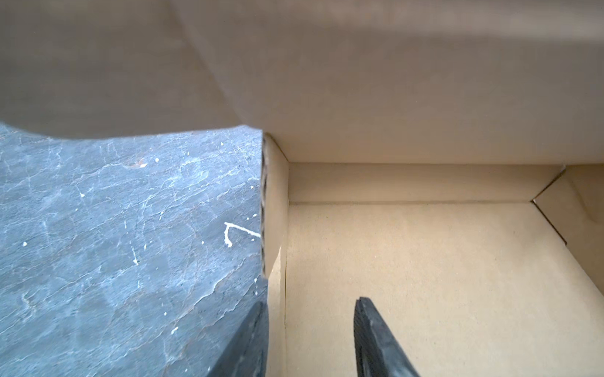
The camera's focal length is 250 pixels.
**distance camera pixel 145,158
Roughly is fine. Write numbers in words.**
thirty centimetres

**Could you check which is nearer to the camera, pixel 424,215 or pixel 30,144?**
pixel 424,215

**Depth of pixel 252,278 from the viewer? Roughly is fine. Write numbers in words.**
twenty-one centimetres

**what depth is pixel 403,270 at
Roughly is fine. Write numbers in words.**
twenty centimetres

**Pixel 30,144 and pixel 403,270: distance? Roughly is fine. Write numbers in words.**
forty-three centimetres

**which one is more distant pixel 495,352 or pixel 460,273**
pixel 460,273

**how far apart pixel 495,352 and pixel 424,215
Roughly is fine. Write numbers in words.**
ten centimetres

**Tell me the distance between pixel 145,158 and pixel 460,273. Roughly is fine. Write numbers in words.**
thirty-four centimetres

